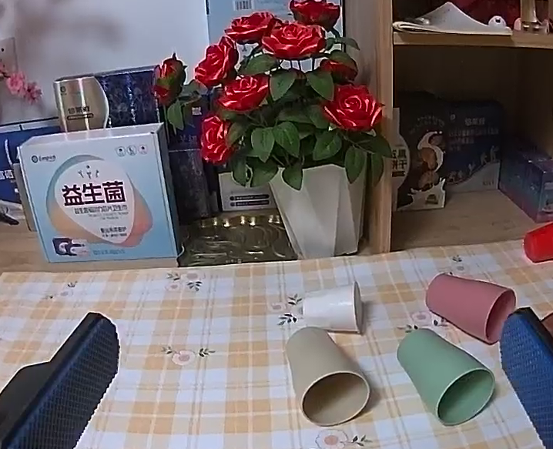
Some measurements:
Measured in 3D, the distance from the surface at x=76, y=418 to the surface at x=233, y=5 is 89 cm.
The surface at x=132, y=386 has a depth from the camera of 52 cm.
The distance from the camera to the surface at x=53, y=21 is 93 cm.
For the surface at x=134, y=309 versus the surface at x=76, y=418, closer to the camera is the surface at x=76, y=418.
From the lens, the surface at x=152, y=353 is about 58 cm away.
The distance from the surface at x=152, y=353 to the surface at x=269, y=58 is 41 cm.
